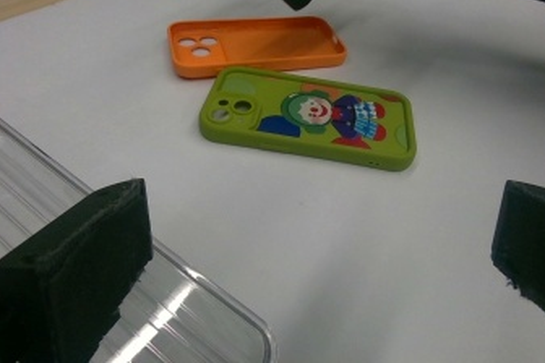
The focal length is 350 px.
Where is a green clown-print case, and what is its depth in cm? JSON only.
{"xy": [281, 112], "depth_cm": 25.2}
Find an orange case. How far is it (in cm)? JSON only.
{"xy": [284, 42], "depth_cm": 33.3}
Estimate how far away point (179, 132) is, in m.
0.25
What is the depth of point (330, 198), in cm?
22.0
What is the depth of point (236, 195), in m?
0.22
